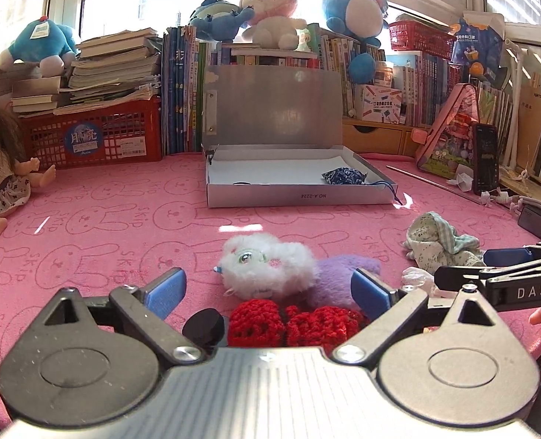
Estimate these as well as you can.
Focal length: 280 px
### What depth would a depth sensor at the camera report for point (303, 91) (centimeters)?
57.2 cm

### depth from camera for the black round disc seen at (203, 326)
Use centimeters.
18.7 cm

